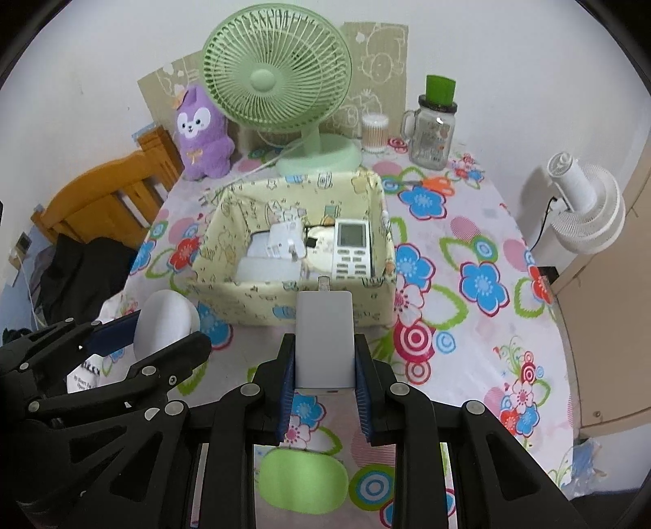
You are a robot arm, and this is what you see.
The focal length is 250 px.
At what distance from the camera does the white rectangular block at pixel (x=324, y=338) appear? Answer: 10.4 centimeters.
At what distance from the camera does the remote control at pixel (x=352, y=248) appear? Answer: 29.3 centimeters.
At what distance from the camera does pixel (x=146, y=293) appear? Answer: 34.0 centimeters.
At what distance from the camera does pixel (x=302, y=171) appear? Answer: 42.7 centimeters.
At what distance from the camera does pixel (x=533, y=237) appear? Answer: 55.8 centimeters.
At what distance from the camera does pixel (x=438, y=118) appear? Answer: 33.2 centimeters.
